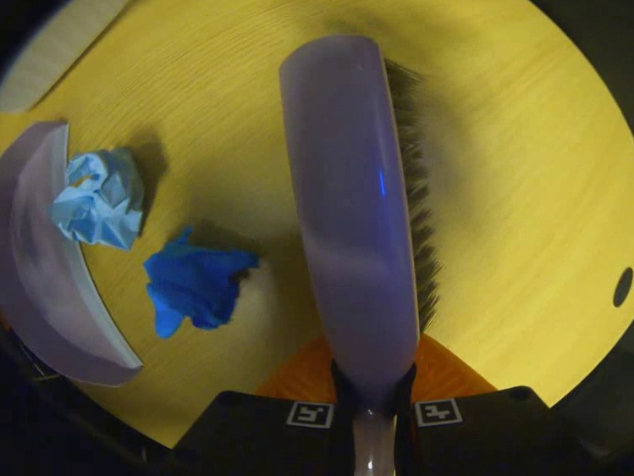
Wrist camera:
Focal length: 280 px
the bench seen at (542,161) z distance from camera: 0.118 metres
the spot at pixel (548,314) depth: 0.142 metres
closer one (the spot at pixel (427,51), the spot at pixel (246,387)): the spot at pixel (427,51)
